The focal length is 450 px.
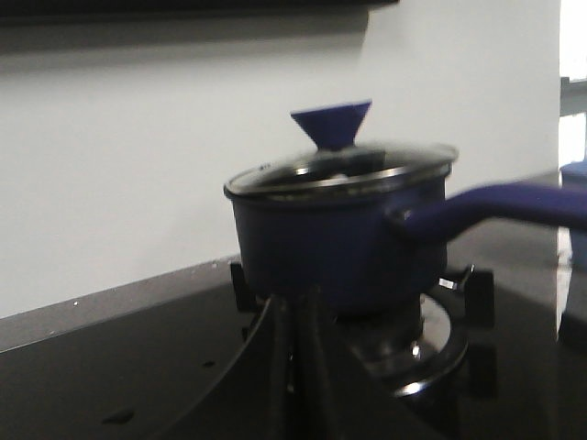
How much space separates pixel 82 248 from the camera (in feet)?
1.700

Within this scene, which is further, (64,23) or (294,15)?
(294,15)

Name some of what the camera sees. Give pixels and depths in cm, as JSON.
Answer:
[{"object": "lidded pot", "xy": [335, 238], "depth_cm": 27.2}]

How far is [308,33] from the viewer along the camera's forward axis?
58.7 centimetres

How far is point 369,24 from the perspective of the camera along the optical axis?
2.039ft

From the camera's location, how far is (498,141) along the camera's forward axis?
76.7 cm

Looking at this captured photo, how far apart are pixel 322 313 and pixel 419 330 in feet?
0.846

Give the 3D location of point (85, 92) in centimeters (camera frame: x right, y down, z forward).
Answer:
(-22.6, -11.9, 49.4)

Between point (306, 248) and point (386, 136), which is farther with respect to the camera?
point (386, 136)

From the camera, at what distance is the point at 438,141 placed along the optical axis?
71.0cm

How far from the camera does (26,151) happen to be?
48.1cm

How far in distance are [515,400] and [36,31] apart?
1.742ft

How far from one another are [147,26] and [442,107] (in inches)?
17.36

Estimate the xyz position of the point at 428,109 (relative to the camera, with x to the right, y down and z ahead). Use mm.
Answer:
(205, -140, 691)

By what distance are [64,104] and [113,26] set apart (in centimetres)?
10.0

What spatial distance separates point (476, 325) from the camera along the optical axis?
339 mm

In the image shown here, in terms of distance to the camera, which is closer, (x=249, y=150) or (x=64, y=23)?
(x=64, y=23)

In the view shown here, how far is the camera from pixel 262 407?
6.8 cm
